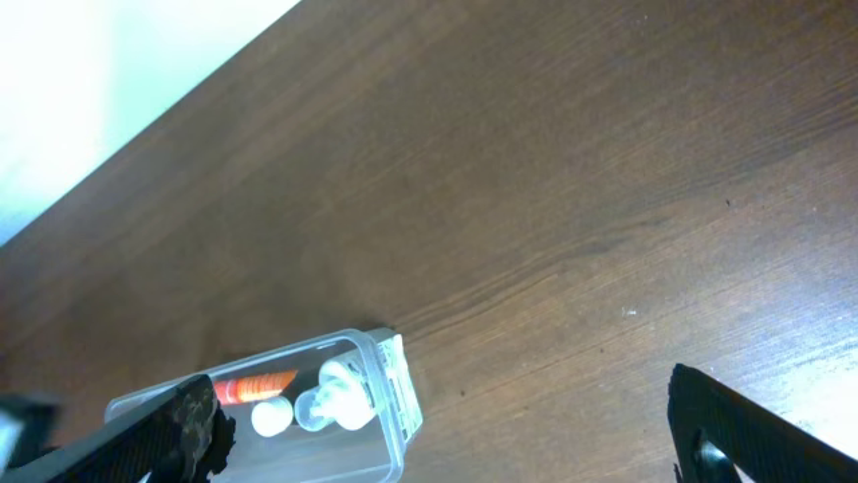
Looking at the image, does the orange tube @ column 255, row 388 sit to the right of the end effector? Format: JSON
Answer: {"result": false}
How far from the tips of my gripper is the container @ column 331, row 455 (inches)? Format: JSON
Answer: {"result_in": 17.6}
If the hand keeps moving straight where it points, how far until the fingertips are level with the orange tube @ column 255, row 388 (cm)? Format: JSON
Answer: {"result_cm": 29.0}
